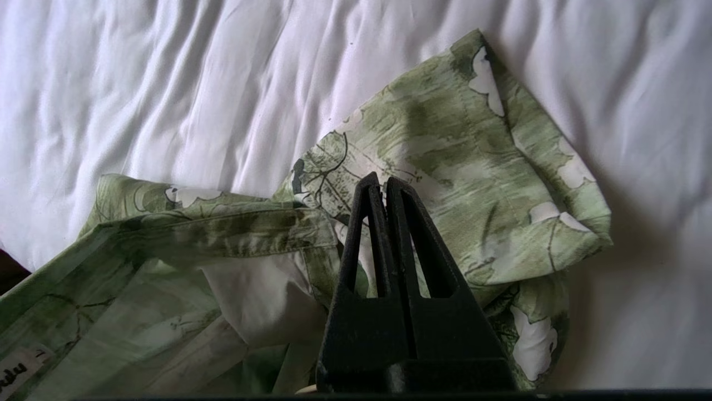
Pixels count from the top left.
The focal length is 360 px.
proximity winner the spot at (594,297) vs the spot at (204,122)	spot at (594,297)
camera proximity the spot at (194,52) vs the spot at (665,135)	spot at (665,135)
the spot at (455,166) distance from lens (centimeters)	25
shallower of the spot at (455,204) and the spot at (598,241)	spot at (598,241)
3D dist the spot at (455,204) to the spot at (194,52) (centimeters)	27
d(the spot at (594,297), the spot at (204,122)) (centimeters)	34
